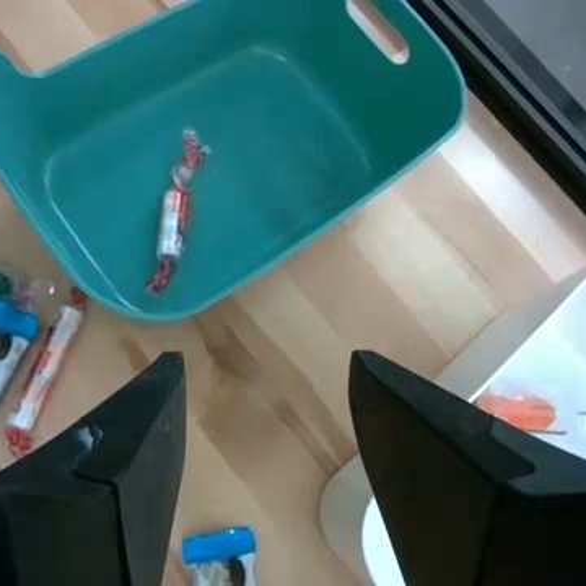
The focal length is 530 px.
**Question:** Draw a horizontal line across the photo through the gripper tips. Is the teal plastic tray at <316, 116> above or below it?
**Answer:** The teal plastic tray at <316, 116> appears above the gripper tips in the photo.

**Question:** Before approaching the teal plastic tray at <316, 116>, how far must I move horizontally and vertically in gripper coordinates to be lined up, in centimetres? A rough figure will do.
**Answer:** Move 4 centimetres right and 4 centimetres up.

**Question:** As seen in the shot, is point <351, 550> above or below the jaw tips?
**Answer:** In the shot, point <351, 550> is below the jaw tips.

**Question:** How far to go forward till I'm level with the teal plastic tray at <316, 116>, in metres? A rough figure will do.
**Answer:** Close to 0.24 metres.

